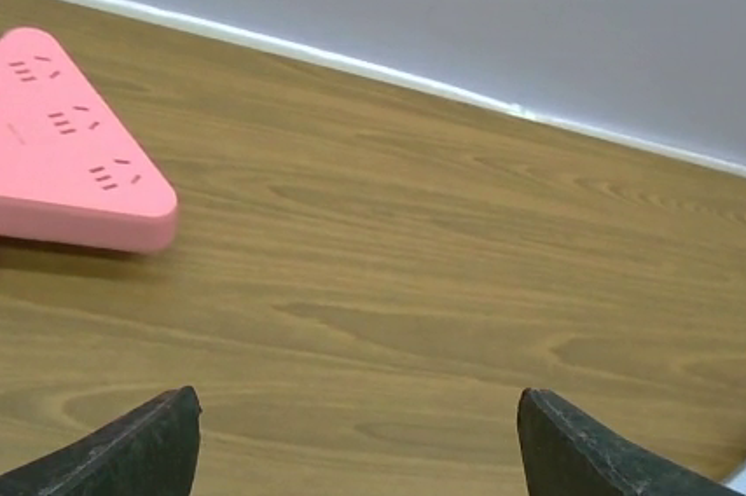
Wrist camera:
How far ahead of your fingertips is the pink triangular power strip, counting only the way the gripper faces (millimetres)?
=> about 197 millimeters
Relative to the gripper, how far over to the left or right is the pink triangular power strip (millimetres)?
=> left: 174 millimeters
